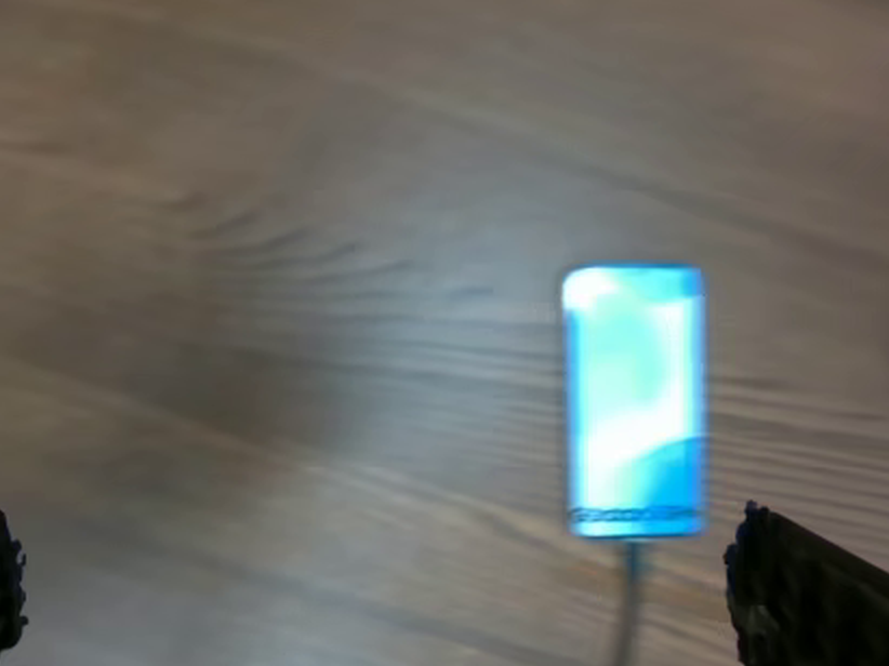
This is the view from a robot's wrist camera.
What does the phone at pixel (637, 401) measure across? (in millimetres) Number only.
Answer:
81
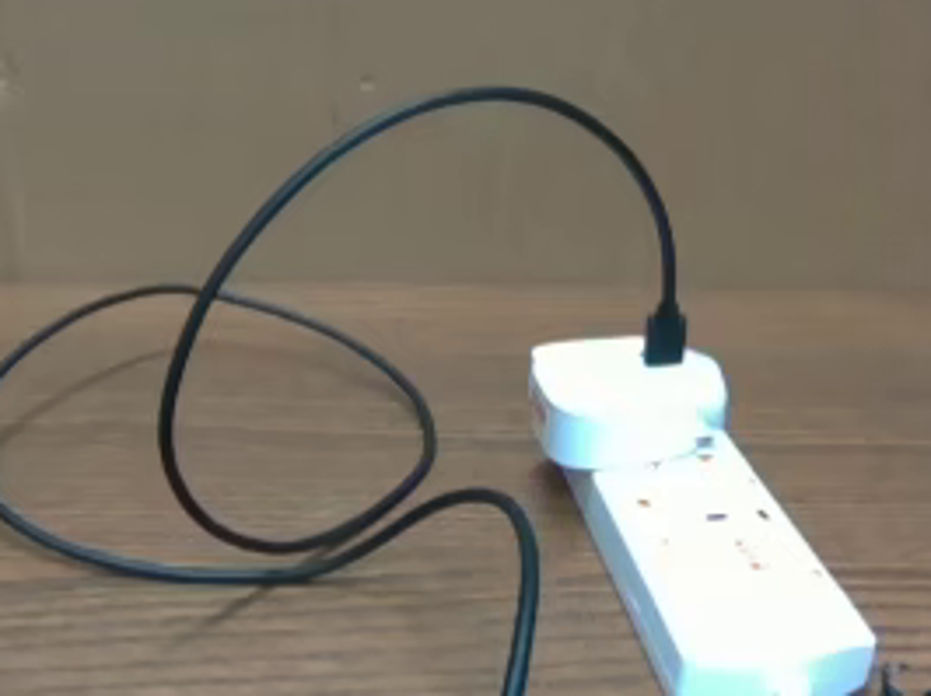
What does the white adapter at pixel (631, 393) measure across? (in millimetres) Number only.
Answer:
70
